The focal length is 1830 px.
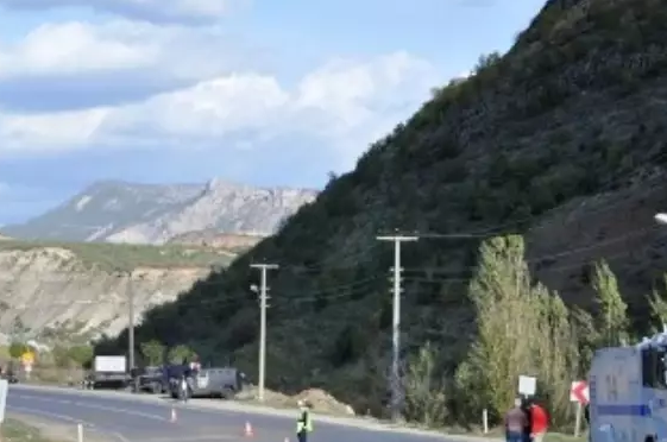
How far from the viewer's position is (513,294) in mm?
68932

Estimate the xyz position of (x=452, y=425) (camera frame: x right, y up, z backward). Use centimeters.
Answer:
(481, -830, -7393)

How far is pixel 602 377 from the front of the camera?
35.3m

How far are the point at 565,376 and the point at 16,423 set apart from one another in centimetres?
2067

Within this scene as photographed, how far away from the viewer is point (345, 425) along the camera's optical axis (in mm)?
71805

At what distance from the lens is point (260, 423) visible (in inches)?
2853

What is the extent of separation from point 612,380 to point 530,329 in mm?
34386

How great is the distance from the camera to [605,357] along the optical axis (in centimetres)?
3493

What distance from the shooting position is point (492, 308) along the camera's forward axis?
6881 centimetres

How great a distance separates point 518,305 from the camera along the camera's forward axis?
225ft

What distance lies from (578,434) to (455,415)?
32.3 feet

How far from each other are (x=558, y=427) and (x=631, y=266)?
12.7 meters

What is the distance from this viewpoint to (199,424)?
71.1 metres

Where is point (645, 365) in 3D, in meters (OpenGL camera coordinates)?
(5.34, -2.48, -31.53)

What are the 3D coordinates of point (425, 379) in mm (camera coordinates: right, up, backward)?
(3795, -6579, -75774)

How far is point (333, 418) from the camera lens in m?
78.2
